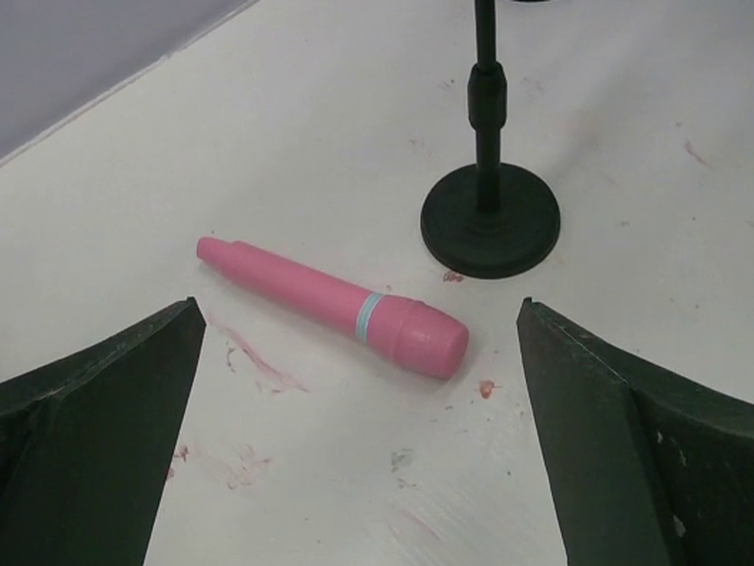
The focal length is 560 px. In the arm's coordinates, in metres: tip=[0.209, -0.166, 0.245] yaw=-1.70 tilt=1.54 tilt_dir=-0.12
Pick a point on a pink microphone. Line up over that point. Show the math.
Pink microphone: pixel (405, 331)
Spot straight below the gripper: (434, 518)
Error right in the image ≈ -0.009 m
Error up in the image ≈ 0.104 m
Image right, in the arm's axes = (cos(yaw), sin(yaw)) = (cos(-1.70), sin(-1.70)) = (-0.129, -0.992)
Image up, in the arm's axes = (-sin(yaw), cos(yaw)) = (0.992, -0.129)
Move = error right × image right + error up × image up = -0.009 × (-0.129, -0.992) + 0.104 × (0.992, -0.129) = (0.104, -0.004) m
Goal = tip + move = (0.209, -0.166) + (0.104, -0.004) = (0.313, -0.170) m
Length of the move = √(0.104² + (-0.004)²) = 0.104 m
Lined up before the move (within 0.02 m)? 0.104 ≥ 0.02, so no
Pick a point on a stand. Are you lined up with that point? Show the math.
Stand: pixel (491, 214)
Spot straight below the gripper: (434, 518)
Error right in the image ≈ 0.058 m
Error up in the image ≈ 0.211 m
Image right, in the arm's axes = (cos(yaw), sin(yaw)) = (cos(-1.70), sin(-1.70)) = (-0.129, -0.992)
Image up, in the arm's axes = (-sin(yaw), cos(yaw)) = (0.992, -0.129)
Move = error right × image right + error up × image up = 0.058 × (-0.129, -0.992) + 0.211 × (0.992, -0.129) = (0.202, -0.085) m
Goal = tip + move = (0.209, -0.166) + (0.202, -0.085) = (0.411, -0.251) m
Length of the move = √(0.202² + (-0.085)²) = 0.219 m
Lined up (within 0.02 m)? 0.219 ≥ 0.02, so no
